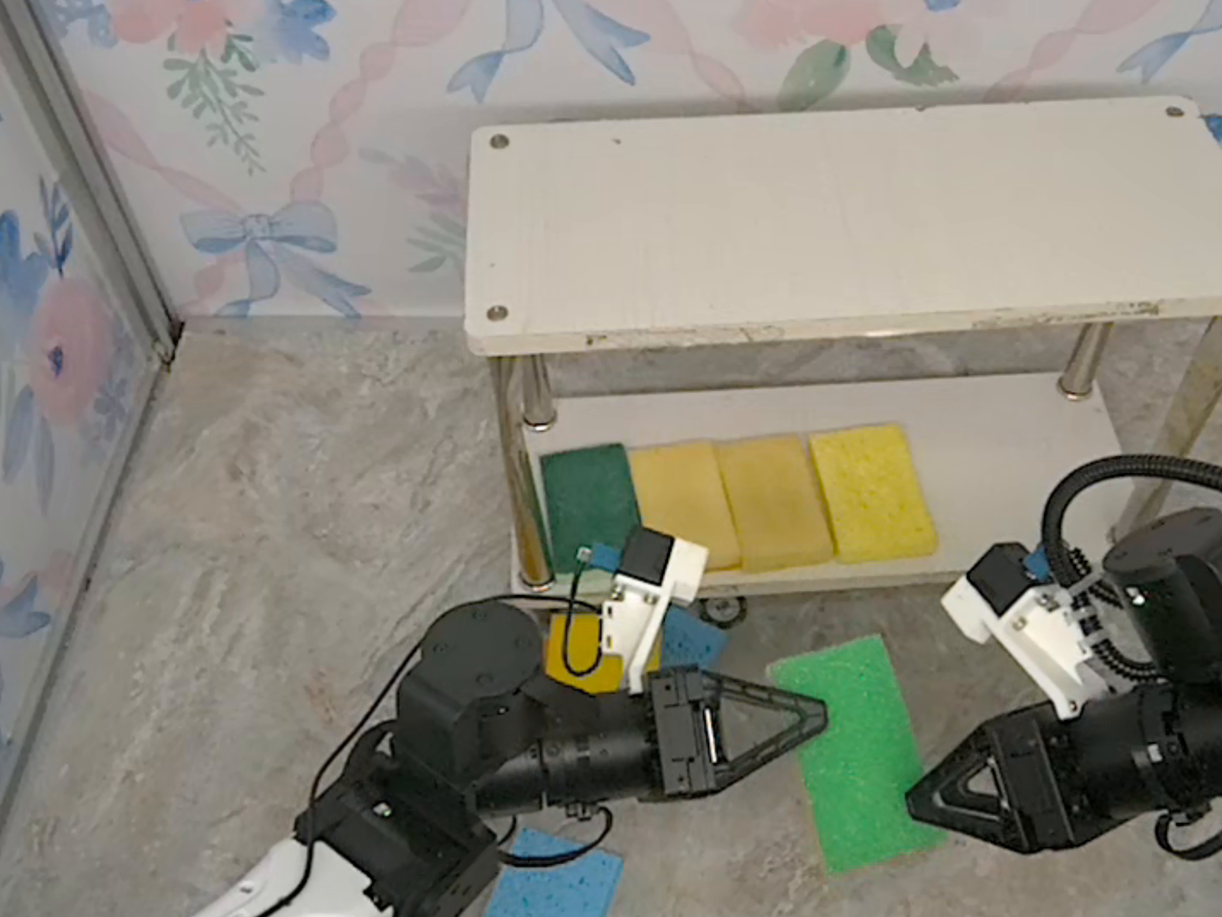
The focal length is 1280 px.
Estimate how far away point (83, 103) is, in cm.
107.0
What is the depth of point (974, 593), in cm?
65.7
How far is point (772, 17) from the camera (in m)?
1.032
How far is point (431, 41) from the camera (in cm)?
103.2
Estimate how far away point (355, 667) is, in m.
0.998
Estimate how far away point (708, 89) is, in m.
1.073
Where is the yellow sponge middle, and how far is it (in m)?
(778, 520), 0.990 m
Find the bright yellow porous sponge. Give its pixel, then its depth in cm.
(876, 506), 100.3 cm
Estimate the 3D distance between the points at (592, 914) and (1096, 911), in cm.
34.7
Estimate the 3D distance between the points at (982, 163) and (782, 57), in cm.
27.3
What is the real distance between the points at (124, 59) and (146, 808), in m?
0.593
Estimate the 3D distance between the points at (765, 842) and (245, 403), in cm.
62.6
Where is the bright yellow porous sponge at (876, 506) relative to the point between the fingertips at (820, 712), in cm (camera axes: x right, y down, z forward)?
7.2, -10.3, 29.6
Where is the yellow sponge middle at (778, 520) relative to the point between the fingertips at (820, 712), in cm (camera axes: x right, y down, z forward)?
-0.5, -9.3, 28.3
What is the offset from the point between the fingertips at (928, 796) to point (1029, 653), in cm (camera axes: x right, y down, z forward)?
4.1, -8.4, -5.2
